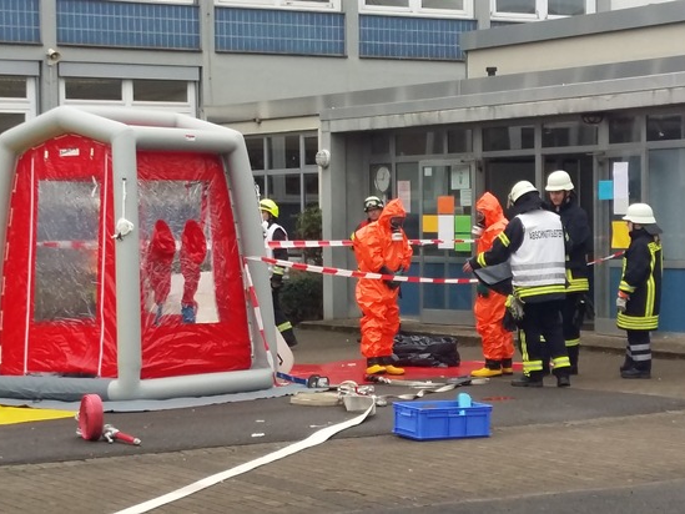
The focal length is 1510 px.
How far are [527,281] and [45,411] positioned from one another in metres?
4.47

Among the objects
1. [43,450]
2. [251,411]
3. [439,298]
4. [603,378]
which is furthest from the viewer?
[439,298]

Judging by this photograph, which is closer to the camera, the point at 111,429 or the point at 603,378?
the point at 111,429

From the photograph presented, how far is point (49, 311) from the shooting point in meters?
13.4

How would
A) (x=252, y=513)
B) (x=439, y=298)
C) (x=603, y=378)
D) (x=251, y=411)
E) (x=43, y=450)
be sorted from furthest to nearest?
(x=439, y=298) → (x=603, y=378) → (x=251, y=411) → (x=43, y=450) → (x=252, y=513)

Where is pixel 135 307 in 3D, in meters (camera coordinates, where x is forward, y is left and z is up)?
(12.45, 1.71, -0.42)

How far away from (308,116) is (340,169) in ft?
9.41

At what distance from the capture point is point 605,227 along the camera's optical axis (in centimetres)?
1771

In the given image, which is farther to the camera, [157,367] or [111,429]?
[157,367]

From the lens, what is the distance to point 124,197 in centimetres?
1244

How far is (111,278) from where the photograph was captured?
12837 millimetres

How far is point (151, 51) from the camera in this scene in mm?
27106

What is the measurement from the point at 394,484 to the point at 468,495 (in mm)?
541

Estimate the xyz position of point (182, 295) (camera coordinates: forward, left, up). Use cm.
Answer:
(1328, 140, -33)

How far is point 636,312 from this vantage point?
14444mm

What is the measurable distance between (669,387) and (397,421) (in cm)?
391

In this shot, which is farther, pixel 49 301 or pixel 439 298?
pixel 439 298

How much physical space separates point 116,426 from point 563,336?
4.61m

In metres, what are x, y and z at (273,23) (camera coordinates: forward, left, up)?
(28.20, 1.28, 4.37)

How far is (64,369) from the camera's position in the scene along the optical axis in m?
13.2

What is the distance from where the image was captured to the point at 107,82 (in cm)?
2701

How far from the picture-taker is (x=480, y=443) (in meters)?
10.8

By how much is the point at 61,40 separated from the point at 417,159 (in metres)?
8.70
